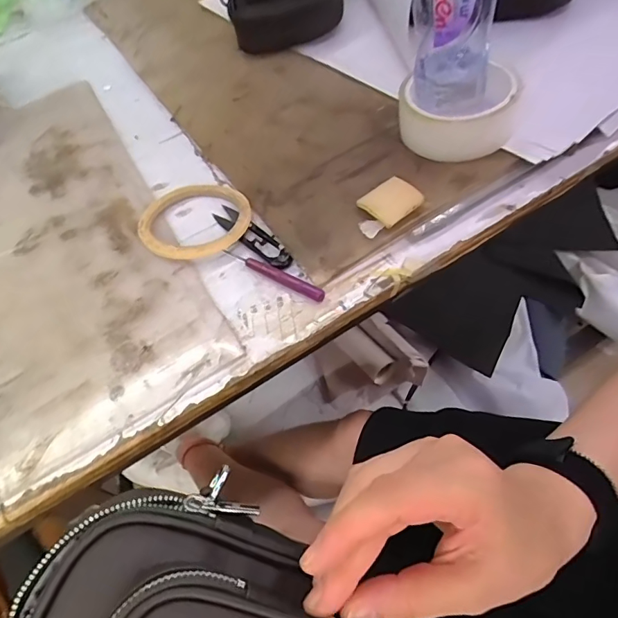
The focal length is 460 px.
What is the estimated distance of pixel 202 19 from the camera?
0.60 m

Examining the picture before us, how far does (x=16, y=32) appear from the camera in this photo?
2.397 feet

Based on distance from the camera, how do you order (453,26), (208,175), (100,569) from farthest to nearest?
(208,175) > (453,26) > (100,569)

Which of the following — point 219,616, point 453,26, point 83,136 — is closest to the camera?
point 219,616

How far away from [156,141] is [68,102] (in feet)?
0.54

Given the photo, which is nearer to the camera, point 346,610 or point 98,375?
point 346,610

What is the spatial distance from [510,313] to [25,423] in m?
0.82

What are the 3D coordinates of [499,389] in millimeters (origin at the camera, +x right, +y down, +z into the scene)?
(341, 144, 829)

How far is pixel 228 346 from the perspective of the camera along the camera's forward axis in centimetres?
32.7

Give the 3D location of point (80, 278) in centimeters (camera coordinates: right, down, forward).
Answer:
(-19.0, -2.5, 38.7)

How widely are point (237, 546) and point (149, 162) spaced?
38.9cm

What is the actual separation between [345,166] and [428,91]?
3.48 inches

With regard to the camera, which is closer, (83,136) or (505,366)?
(83,136)

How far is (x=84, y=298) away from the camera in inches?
14.67

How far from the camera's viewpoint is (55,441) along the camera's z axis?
0.994 feet

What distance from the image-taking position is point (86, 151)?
496 millimetres

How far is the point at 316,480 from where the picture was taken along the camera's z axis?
0.64 metres

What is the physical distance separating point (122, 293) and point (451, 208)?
10.38 inches

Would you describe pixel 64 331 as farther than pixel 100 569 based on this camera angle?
Yes

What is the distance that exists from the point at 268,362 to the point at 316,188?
16.0 cm

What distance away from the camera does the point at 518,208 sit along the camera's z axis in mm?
359

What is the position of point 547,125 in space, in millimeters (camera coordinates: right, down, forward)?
(289, -223, 562)

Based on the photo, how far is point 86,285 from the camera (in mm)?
379
